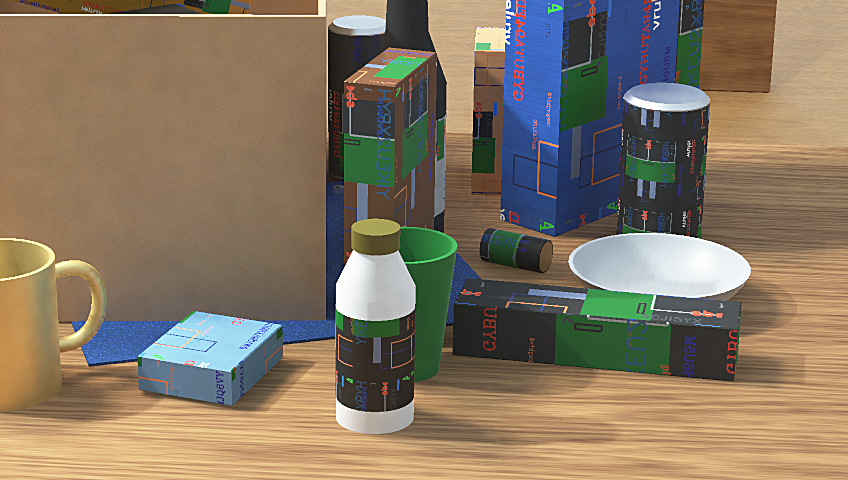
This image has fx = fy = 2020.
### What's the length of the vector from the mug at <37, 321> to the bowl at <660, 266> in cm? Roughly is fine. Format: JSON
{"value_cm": 48}

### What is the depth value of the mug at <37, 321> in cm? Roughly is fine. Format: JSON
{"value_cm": 128}

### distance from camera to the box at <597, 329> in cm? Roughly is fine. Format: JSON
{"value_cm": 135}

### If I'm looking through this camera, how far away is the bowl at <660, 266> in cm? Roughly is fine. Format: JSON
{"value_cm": 152}

